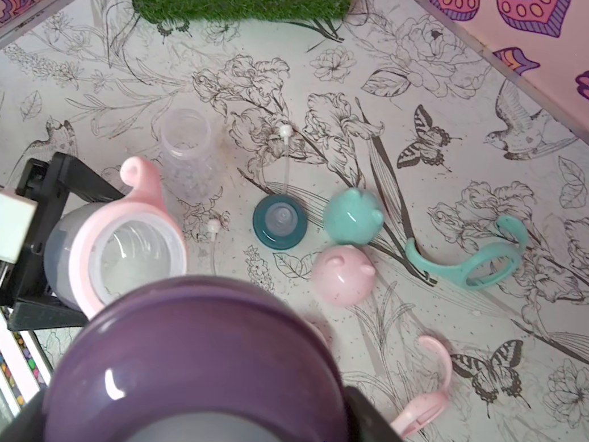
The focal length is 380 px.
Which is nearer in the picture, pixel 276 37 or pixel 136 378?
pixel 136 378

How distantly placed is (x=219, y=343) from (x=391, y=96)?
22.41 inches

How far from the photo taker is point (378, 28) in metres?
0.616

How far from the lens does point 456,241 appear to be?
0.549 m

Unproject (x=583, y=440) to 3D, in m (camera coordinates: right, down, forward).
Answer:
(0.290, 0.213, 0.515)

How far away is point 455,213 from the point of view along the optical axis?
0.559m

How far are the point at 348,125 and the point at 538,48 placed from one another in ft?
0.879

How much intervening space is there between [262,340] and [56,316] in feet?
0.766

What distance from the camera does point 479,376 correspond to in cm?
51.3

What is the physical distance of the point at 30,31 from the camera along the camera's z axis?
1.719 ft

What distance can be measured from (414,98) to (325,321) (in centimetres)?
32.0

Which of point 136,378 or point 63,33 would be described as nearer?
point 136,378

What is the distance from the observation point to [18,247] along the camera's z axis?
0.174 metres

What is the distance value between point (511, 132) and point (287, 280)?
1.176 ft

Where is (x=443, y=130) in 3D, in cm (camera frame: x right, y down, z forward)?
(19.3, -11.8, 58.7)

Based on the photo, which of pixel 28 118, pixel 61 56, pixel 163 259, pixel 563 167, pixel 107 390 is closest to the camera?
pixel 107 390

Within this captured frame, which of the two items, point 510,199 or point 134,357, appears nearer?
point 134,357

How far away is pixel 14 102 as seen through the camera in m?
0.492

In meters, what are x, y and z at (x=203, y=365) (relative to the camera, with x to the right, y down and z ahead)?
(-0.017, 0.024, 0.069)

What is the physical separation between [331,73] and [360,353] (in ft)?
1.175

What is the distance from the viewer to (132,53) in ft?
1.782

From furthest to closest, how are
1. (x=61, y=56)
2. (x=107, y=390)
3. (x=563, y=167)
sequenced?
1. (x=563, y=167)
2. (x=61, y=56)
3. (x=107, y=390)

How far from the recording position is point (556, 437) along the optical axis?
511mm
